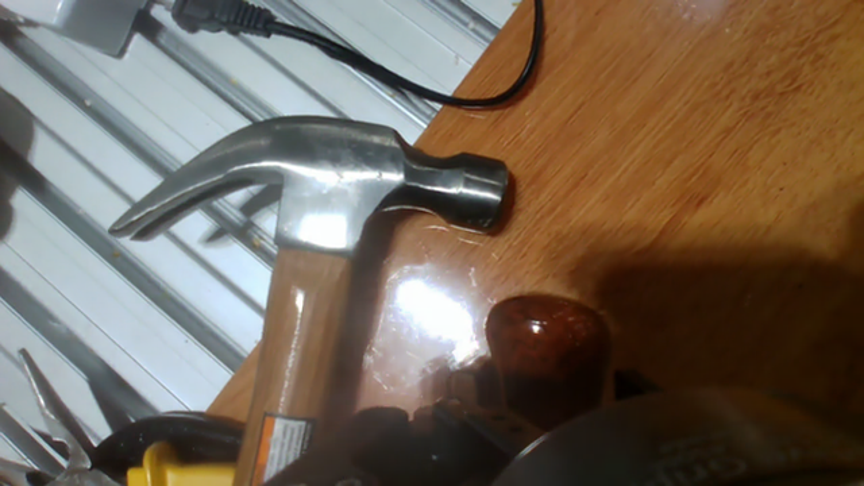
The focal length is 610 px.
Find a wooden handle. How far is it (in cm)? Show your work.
Pixel: (311, 274)
Endpoints: (258, 365), (330, 379)
Size in pixels = sqrt((330 - 258)^2 + (379 - 365)^2) = 73 px
Physical size: about 2.6 cm
Distance = focal length * physical size / size in pixels = 610 * 2.6 / 73 = 21.7 cm
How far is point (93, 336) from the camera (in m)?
0.276
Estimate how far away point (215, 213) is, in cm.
27.5
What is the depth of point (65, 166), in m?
0.285
